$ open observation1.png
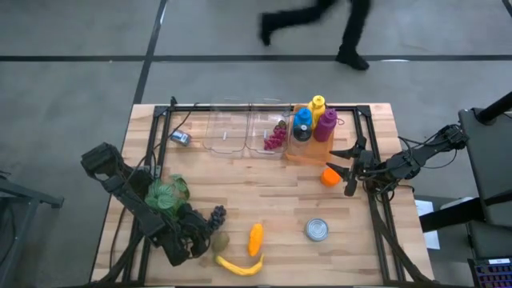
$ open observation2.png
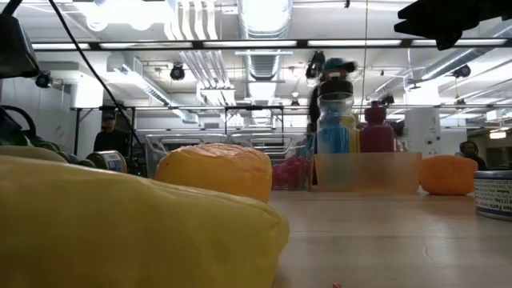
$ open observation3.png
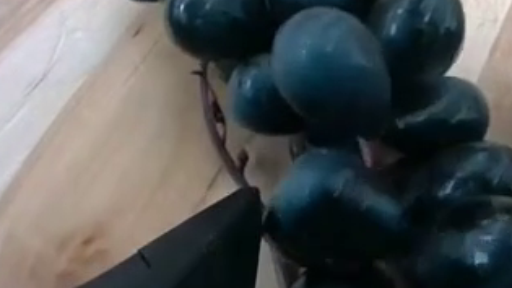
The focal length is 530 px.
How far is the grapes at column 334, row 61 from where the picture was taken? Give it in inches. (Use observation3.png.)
It's 3.4 inches away.
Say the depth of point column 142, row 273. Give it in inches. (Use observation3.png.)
The camera is 2.8 inches from point column 142, row 273.
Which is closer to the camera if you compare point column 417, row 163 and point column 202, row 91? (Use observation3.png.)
It looks like point column 417, row 163 is nearer.
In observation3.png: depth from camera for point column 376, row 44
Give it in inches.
Roughly 3.6 inches from the viewpoint.
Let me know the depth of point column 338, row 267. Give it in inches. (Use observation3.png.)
Estimated at 3.8 inches.
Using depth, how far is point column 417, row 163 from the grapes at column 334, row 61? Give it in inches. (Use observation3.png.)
Straight line: 1.0 inches.
